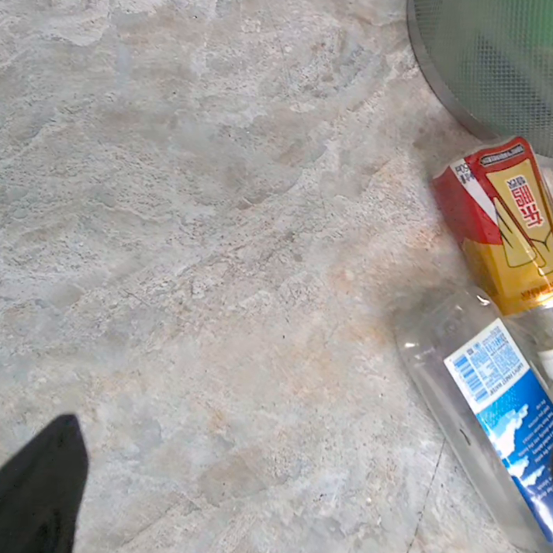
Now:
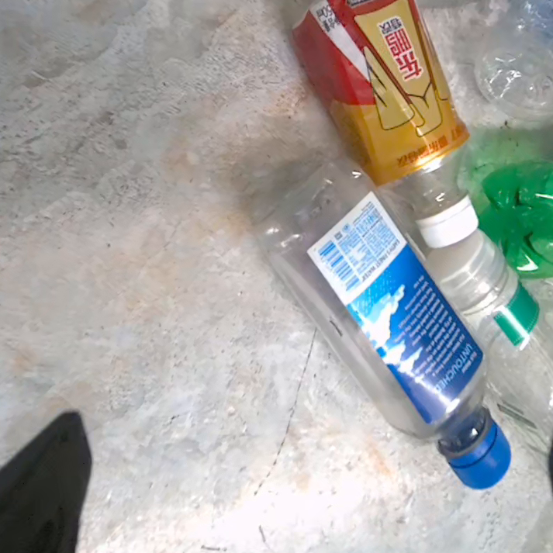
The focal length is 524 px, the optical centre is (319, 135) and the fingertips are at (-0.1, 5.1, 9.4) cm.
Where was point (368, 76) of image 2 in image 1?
[496, 221]
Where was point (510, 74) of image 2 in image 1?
out of view
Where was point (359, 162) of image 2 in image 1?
[487, 292]
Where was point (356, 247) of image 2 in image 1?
[485, 364]
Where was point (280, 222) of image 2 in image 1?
[416, 338]
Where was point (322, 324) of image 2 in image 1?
[451, 433]
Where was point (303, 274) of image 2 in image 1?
[438, 381]
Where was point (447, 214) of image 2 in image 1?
out of view
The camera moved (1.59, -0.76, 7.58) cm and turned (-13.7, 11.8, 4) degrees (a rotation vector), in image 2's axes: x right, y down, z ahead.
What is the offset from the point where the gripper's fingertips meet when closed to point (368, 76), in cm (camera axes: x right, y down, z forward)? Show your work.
Match in image 1: (496, 221)
Lens distortion: small
With the camera's turn undone = (496, 221) rotated by (13.7, -11.8, -4) degrees = (382, 85)
Disparity in x = 382 − 368 = 14 px
Pixels from centre = 382 − 319 = 63 px
Depth = (focal length × move right − pixels from centre × move ahead) / disparity = (524 × 1.59 − 63 × 7.58) / 14 = (833.16 − 477.54) / 14 = 355.62 / 14 = 25.4 cm
Right of the camera ≈ 2.4 cm
Down from the camera ≈ -2.7 cm
Offset = (right, down, depth) − fingertips = (2.4, -2.7, 25.4) − (-0.1, 5.1, 9.4) = (2.5, -7.8, 16.0) cm
Would the fingertips close on that exact spot? no
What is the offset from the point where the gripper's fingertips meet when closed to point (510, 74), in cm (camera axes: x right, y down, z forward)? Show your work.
Match in image 1: out of view, so can't triangulate
Depth by eye ≈ 31.7 cm
Right of the camera ≈ 11.6 cm
Down from the camera ≈ -3.5 cm
Offset = (right, down, depth) − fingertips = (11.6, -3.5, 31.7) − (-0.1, 5.1, 9.4) = (11.7, -8.6, 22.3) cm
Would the fingertips close on that exact spot? no
